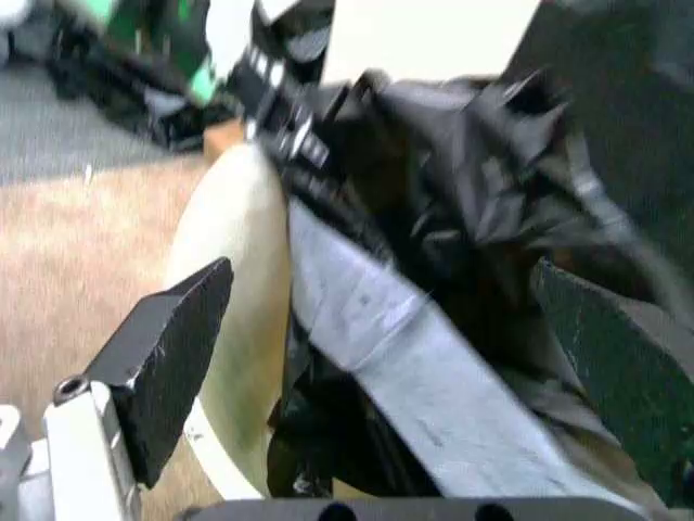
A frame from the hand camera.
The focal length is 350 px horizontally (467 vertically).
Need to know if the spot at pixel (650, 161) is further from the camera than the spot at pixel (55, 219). no
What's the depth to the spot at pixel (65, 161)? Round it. 66 cm
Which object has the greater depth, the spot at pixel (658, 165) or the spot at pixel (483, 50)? the spot at pixel (483, 50)
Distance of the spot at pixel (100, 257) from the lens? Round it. 57 cm
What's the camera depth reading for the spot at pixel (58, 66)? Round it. 71 cm
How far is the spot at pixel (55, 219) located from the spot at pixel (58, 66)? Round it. 29 cm
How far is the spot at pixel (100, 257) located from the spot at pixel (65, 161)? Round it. 20 cm
